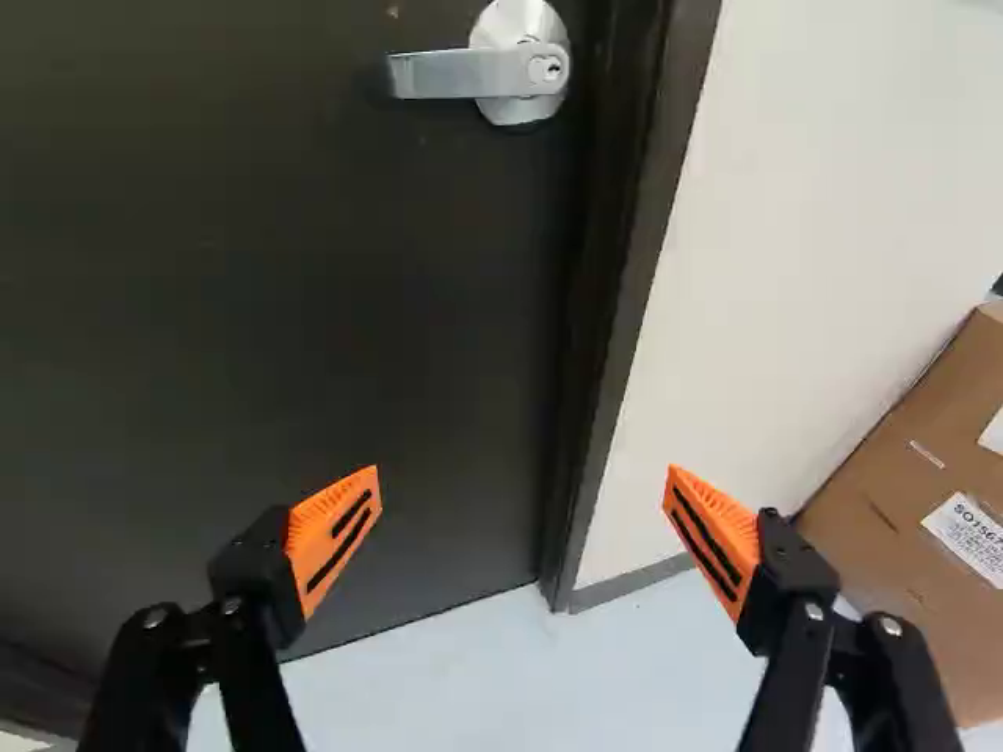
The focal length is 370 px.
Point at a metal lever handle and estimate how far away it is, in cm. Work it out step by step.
Pixel: (530, 69)
Endpoints: (389, 75), (569, 68)
Apparent span = sqrt((569 - 389)^2 + (75 - 68)^2) = 180 px
Physical span ≈ 12.3 cm
Depth = focal length * physical span / apparent span = 370 * 12.3 / 180 = 25.3 cm
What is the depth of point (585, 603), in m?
0.878
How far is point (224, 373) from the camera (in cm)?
38.3
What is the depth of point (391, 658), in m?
0.820
